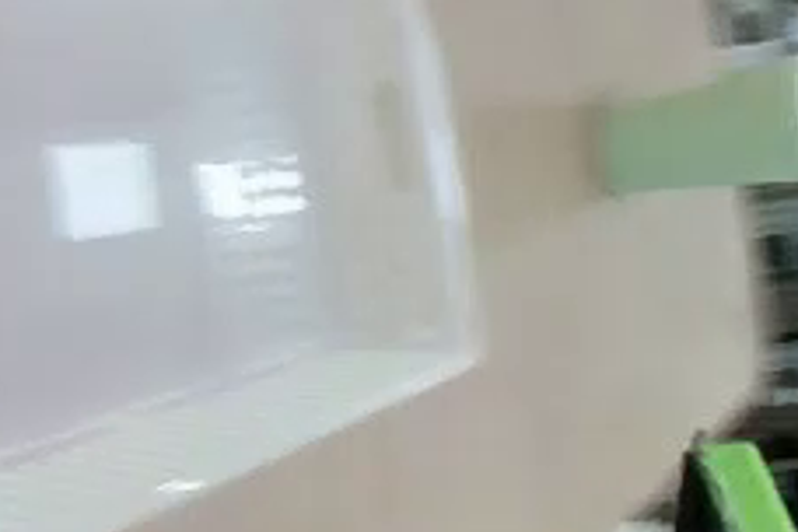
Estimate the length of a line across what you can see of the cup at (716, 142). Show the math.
True span ~ 7.1 cm
Endpoints: (712, 81), (719, 186)
Span in pixels = sqrt((719 - 712)**2 + (186 - 81)**2) = 105 px
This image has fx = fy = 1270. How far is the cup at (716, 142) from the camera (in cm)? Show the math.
Depth = focal length * true span / span in pixels = 1270 * 7.1 / 105 = 85.9 cm
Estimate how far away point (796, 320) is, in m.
2.280
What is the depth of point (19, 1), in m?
0.470
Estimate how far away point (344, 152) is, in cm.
58.5
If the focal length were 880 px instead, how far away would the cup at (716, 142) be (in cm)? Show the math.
Depth = focal length * true span / span in pixels = 880 * 7.1 / 105 = 59.5 cm
